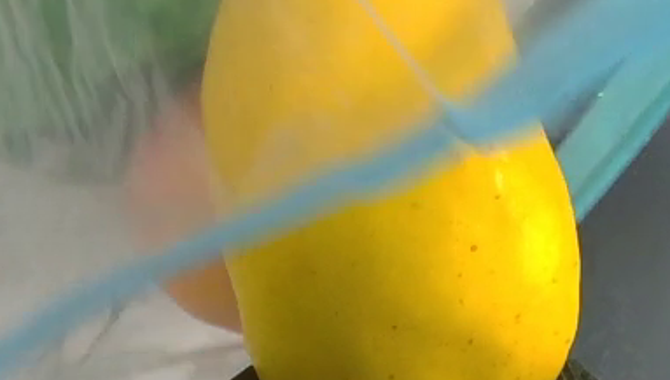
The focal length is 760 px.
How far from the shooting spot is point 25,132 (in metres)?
0.32

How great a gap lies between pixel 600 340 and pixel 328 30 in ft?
1.74

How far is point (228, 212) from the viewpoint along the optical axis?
12.6 cm

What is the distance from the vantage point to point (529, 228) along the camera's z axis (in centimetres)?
11.5

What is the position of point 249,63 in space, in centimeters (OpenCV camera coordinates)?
(-1.3, -1.9, 12.4)

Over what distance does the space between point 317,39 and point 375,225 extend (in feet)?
0.10

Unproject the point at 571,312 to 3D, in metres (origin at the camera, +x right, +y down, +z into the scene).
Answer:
(0.039, 0.020, 0.122)

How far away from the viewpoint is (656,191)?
2.056 feet

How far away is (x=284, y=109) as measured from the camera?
0.12 meters

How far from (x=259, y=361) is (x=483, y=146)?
2.04 inches

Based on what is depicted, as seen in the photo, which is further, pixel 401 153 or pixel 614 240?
pixel 614 240

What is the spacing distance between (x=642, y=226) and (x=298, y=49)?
0.56 m

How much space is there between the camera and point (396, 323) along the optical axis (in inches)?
4.40

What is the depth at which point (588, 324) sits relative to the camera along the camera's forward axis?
0.57 meters

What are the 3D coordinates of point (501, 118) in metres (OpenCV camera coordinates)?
(0.026, -0.011, 0.117)

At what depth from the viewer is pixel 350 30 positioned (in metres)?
0.12

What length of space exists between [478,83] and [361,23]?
0.02m

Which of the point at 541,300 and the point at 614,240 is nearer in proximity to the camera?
the point at 541,300

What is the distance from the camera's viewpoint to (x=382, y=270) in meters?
0.11

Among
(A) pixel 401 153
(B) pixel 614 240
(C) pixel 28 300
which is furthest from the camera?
(B) pixel 614 240

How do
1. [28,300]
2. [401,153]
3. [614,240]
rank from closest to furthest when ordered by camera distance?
[401,153] → [28,300] → [614,240]

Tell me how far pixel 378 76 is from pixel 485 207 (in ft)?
0.08
